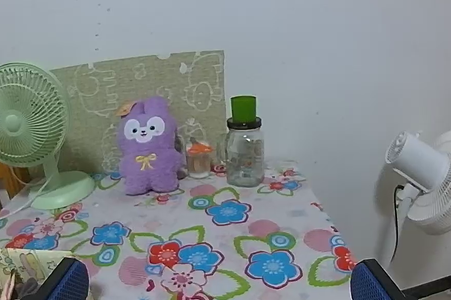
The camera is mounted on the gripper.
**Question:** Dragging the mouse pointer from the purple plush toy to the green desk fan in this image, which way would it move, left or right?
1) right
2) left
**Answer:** 2) left

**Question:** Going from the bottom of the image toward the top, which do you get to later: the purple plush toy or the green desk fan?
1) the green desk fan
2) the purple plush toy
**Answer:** 1) the green desk fan

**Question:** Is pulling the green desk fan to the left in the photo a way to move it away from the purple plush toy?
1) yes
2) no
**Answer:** 1) yes

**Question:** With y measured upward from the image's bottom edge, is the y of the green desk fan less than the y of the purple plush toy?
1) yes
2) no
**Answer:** 2) no

